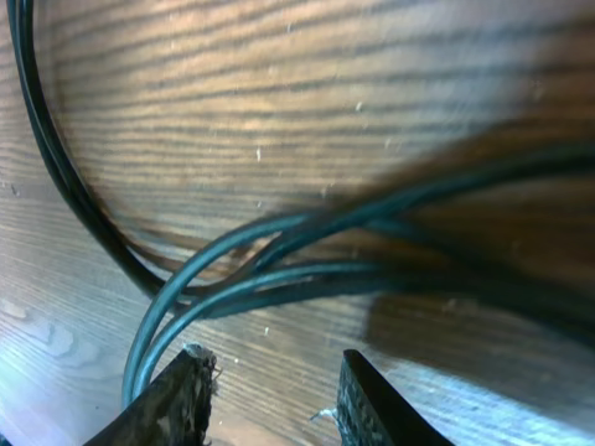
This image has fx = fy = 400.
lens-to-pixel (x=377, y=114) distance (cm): 8.2
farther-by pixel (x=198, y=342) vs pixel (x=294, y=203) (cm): 4.8
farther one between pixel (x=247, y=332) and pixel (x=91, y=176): pixel (x=91, y=176)
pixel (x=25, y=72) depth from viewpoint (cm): 14.9
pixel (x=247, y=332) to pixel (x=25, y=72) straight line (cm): 13.0
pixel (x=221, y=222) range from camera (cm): 12.0
